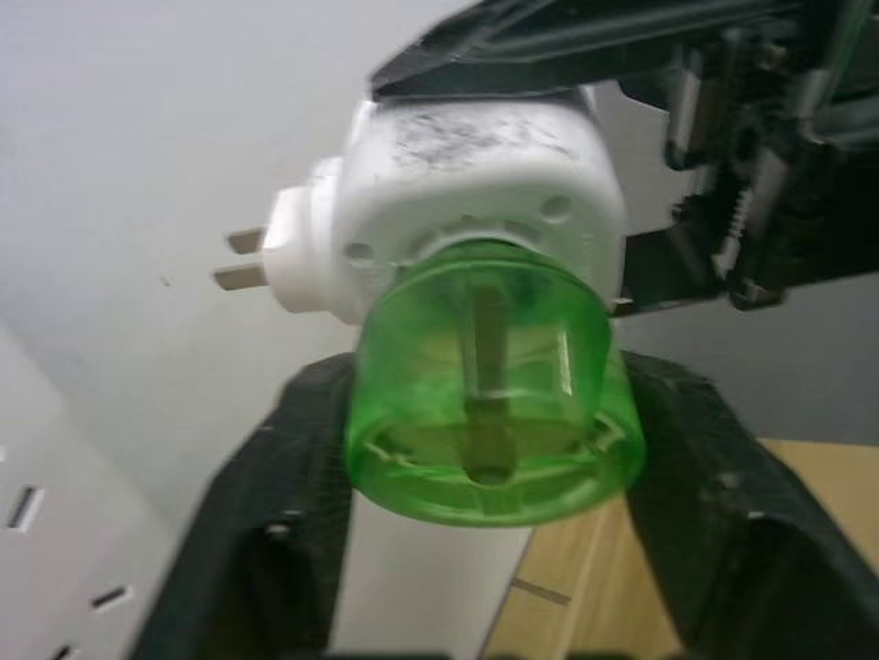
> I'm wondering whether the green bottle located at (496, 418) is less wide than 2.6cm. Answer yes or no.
no
